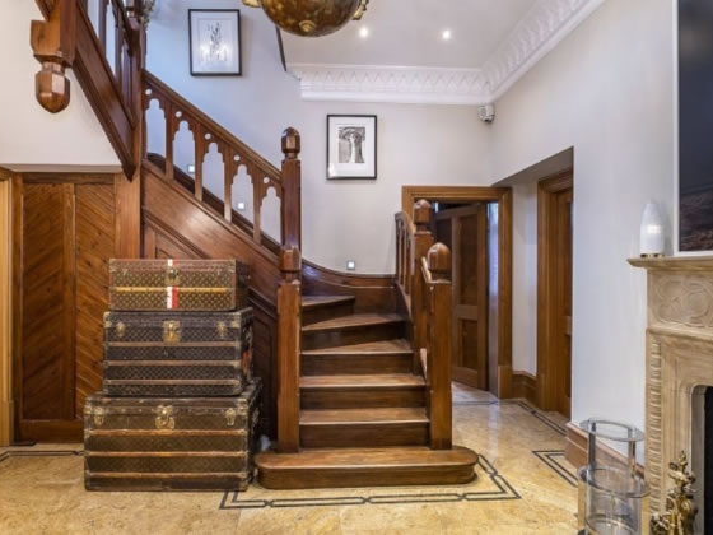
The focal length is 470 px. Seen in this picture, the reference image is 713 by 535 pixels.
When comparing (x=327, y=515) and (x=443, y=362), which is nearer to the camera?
(x=327, y=515)

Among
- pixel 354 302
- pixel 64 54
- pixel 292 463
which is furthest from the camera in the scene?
pixel 354 302

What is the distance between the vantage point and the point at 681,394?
2.15 metres

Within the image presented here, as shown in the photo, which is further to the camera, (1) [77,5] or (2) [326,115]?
(2) [326,115]

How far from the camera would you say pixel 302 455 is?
2866 mm

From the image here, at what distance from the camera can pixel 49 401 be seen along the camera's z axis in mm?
3453

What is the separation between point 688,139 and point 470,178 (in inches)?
99.4

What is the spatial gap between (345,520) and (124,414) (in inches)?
55.5

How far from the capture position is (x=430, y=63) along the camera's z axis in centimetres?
431

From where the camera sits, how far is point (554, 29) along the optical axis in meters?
3.33

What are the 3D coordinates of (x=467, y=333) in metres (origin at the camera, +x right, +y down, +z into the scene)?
(1.23, 0.73, 5.20)

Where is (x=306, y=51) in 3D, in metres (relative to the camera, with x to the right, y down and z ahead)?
(-0.44, -1.89, 4.10)

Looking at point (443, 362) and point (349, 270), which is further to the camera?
point (349, 270)

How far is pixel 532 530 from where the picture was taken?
235 cm

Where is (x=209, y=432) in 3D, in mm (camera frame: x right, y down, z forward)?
(-863, 967, 2734)

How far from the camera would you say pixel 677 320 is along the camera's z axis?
2.17m

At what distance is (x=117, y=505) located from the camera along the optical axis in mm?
2568

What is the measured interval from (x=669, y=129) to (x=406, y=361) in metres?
2.12

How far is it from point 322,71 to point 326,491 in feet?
11.6

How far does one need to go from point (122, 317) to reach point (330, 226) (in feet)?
7.19

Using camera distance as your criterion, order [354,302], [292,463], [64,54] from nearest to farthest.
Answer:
[64,54]
[292,463]
[354,302]

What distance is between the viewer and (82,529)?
2.33 m

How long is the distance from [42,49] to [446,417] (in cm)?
294
